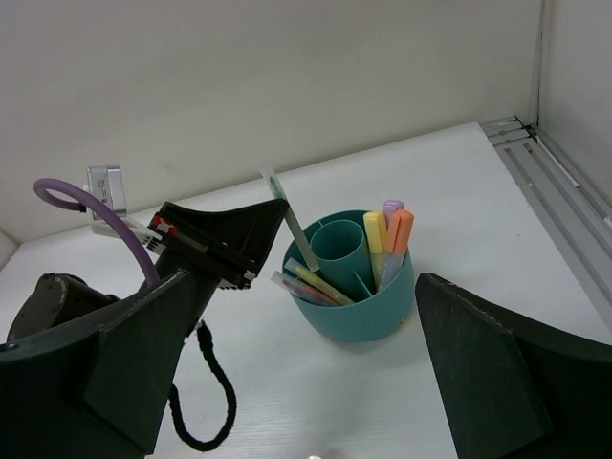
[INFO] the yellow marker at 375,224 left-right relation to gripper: right
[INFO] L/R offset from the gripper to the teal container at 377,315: right 0.077 m
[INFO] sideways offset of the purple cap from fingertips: right 0.097 m
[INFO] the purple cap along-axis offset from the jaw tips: 0.208 m
